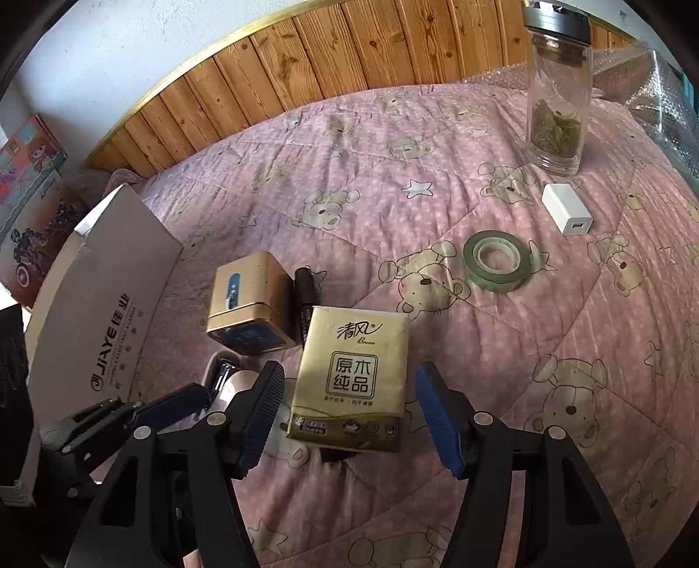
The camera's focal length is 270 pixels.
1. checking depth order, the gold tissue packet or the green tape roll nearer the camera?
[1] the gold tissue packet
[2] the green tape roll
[1] the gold tissue packet
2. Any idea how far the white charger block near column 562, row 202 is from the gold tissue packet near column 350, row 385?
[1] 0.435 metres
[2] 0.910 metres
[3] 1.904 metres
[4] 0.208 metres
[4] 0.208 metres
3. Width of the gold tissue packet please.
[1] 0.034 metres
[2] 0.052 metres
[2] 0.052 metres
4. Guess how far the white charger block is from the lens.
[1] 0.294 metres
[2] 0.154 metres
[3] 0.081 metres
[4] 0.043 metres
[2] 0.154 metres
